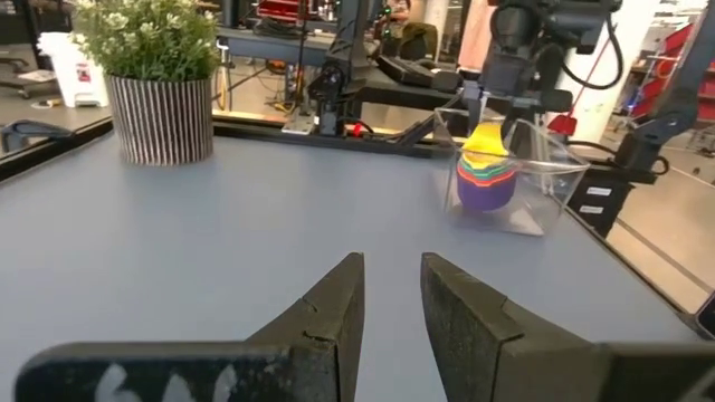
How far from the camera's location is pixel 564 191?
1.367 feet

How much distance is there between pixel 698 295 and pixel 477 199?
225.3cm

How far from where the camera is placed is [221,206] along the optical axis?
429mm

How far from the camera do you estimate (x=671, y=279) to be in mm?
1996

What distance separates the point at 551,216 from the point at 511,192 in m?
0.063

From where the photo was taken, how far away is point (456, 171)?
426mm

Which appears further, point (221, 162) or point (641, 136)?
point (641, 136)

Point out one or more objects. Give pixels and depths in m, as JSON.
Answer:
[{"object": "yellow cup", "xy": [484, 139], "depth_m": 0.433}]

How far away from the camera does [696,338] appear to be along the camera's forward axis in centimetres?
31.8

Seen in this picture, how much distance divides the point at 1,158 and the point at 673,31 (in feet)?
15.941

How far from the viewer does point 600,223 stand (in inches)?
28.95

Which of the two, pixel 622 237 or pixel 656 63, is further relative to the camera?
pixel 656 63

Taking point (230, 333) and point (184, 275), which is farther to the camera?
point (184, 275)

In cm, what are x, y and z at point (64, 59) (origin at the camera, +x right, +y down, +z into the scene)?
(-254.5, -124.9, 307.5)

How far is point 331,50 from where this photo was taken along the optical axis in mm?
605

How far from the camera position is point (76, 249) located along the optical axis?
1.076 ft

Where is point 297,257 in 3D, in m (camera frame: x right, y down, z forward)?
(-0.062, 0.052, 0.357)

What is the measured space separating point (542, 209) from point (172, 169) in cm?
48.7
